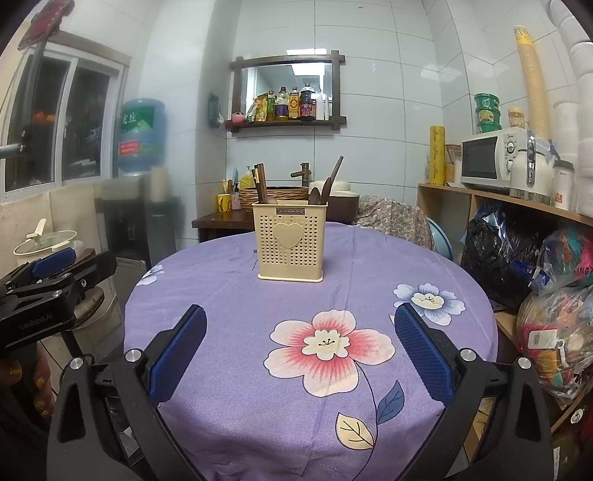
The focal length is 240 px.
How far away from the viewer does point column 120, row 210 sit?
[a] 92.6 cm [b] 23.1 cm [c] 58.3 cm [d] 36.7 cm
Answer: [a]
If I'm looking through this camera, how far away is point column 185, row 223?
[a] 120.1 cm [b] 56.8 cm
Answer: [a]
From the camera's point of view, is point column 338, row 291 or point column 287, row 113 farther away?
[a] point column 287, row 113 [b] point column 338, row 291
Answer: [a]
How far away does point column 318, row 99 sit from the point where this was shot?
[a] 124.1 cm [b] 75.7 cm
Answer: [a]
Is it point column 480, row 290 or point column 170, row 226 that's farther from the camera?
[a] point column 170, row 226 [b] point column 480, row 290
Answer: [a]
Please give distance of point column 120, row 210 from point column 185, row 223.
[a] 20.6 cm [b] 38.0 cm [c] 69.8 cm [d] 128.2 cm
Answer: [b]
